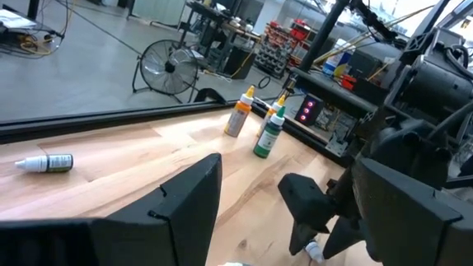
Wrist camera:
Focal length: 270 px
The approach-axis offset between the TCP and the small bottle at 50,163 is 0.17 m.
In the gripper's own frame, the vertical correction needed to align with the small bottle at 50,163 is 0.09 m down.
